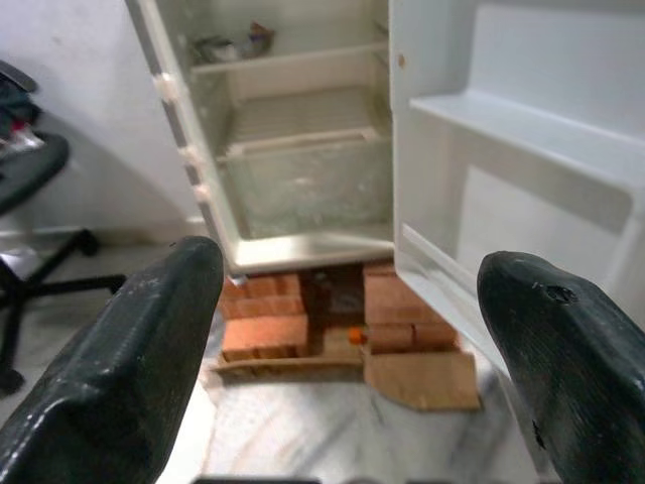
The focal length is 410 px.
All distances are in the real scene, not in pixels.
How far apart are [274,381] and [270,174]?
47.0 cm

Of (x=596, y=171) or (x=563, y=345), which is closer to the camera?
(x=563, y=345)

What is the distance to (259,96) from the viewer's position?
1005mm

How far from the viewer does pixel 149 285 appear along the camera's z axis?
7.0 cm

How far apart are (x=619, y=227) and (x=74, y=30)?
121.9 centimetres

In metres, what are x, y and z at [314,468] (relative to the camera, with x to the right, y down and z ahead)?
(-0.015, 0.439, 0.790)

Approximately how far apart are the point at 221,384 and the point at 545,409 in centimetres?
97.1

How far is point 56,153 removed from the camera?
98.7 cm

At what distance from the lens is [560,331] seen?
0.225ft

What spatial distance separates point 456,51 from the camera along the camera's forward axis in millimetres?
520

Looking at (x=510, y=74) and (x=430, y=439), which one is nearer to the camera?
(x=510, y=74)

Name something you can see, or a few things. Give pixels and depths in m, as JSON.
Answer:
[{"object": "fridge", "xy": [301, 170], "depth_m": 0.867}]

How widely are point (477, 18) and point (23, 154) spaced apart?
1000mm

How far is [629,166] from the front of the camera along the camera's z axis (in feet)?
1.226

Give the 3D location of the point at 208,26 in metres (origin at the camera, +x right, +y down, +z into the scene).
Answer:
(-0.237, -0.445, 0.841)

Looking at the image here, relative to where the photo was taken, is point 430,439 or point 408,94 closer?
point 408,94

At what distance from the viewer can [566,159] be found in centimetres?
40.6

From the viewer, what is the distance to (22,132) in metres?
0.965
